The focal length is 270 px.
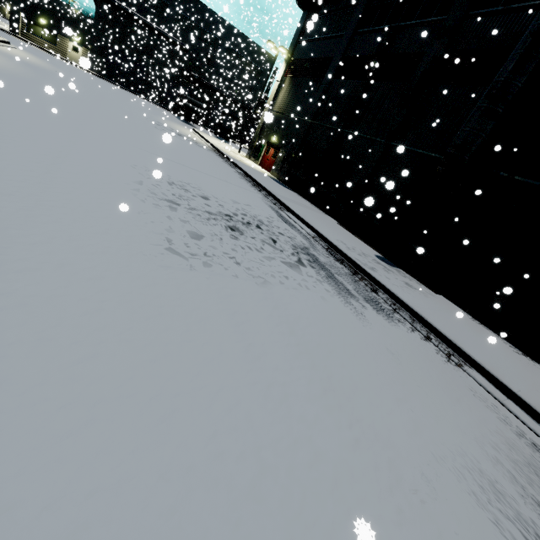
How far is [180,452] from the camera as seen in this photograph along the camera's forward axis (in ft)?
6.98

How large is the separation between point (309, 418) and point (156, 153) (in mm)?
11818

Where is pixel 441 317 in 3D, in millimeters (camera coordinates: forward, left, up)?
(8102, -5152, -1430)

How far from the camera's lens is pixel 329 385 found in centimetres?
361

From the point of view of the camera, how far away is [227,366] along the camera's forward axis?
309cm

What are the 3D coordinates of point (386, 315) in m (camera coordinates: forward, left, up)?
(6.96, -3.01, -1.16)

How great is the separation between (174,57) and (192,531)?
54030mm

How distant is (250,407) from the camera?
2.76 m

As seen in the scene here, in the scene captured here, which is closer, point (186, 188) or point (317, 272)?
point (317, 272)

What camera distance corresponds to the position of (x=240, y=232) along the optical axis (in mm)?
7457

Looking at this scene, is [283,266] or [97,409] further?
[283,266]

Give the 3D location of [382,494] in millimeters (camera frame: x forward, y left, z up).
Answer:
(2582, -1077, -2150)

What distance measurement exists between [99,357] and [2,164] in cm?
474

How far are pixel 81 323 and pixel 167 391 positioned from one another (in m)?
1.14

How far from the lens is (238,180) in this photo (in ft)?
48.4

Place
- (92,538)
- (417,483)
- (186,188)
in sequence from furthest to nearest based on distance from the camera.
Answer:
(186,188) → (417,483) → (92,538)

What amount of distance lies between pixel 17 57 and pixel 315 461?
564 inches

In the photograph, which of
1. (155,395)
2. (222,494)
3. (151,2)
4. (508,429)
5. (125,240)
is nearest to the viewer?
(222,494)

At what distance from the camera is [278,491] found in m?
2.20

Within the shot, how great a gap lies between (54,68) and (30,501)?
31.7 metres

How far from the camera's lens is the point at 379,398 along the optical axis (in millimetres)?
3846

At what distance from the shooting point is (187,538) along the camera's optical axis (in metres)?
1.73

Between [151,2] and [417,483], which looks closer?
[417,483]
